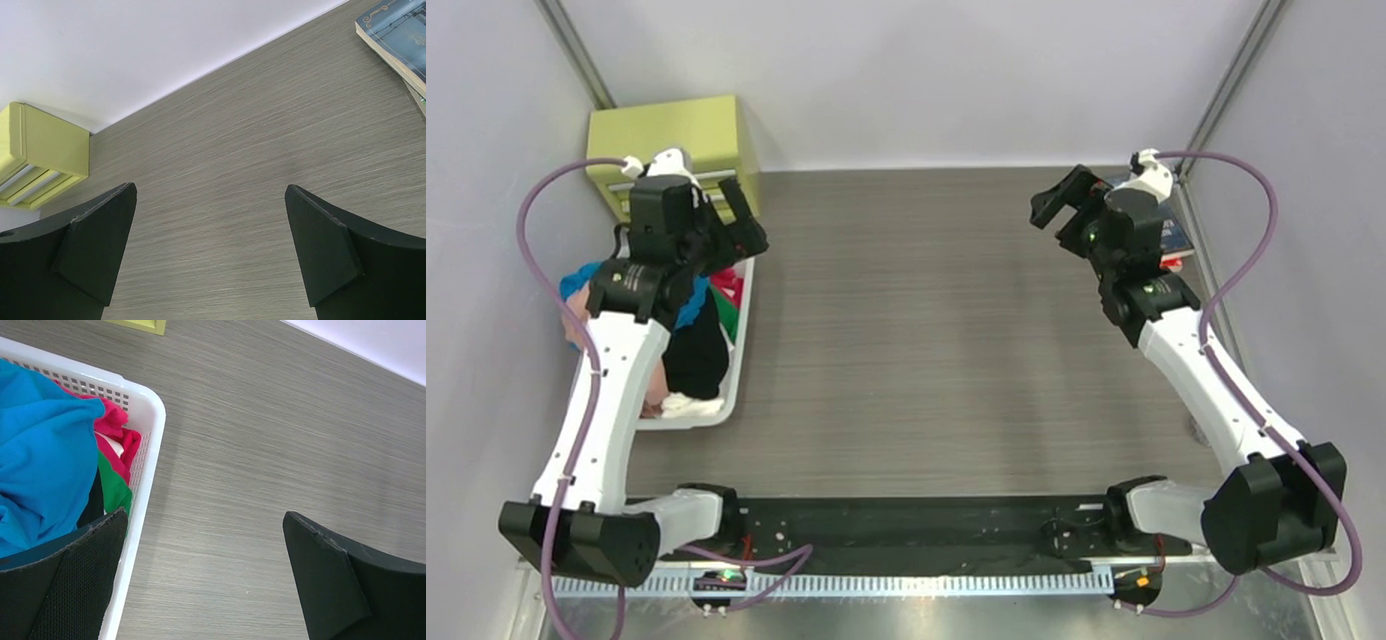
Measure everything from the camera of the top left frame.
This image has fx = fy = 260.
Operator: Suppose you drive the end effector forward by 0.1 meters. Would you still come up short of the books @ [397, 35]?
Robot: yep
Operator: Sideways adjustment for the books @ [397, 35]? Answer in metres. Positive means right.
Robot: 0.240
